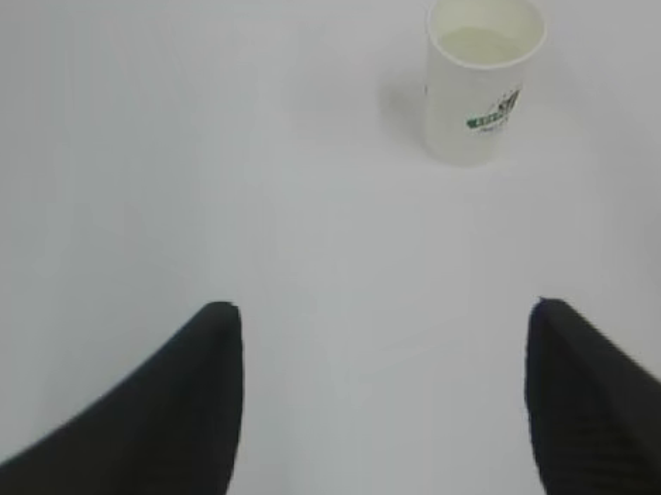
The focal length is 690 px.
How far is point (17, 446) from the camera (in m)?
0.369
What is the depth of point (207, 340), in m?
0.101
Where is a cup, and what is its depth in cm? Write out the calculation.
Location: (486, 30)
Edge pixels: (429, 55), (518, 94)
Span in the image = √((518 - 429)² + (94 - 55)²) = 97 px
Actual span ≈ 6.4 cm
Depth = focal length × actual span / span in the image = 690 × 6.4 / 97 = 45.5 cm
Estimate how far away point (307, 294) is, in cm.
43.6
